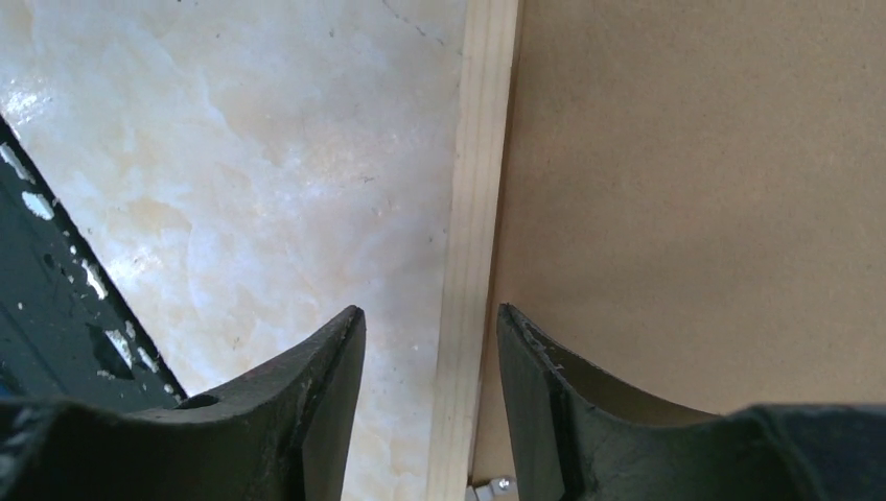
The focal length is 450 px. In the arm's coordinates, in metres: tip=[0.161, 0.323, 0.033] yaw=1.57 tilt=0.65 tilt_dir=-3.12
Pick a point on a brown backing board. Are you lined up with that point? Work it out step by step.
Brown backing board: at (691, 260)
Spot straight below the gripper: (433, 296)
Error right in the picture ≈ 0.092 m
Error up in the picture ≈ 0.016 m
Picture right, in the arm's axes = (cos(yaw), sin(yaw)) = (cos(1.57), sin(1.57)) = (0.001, 1.000)
Picture up, in the arm's axes = (-sin(yaw), cos(yaw)) = (-1.000, 0.001)
Move = error right × picture right + error up × picture up = 0.092 × (0.001, 1.000) + 0.016 × (-1.000, 0.001) = (-0.016, 0.092) m
Target = tip + move = (0.161, 0.323) + (-0.016, 0.092) = (0.145, 0.415) m
Length of the move = √((-0.016)² + 0.092²) = 0.093 m
Lined up (within 0.02 m)? 0.093 ≥ 0.02, so no
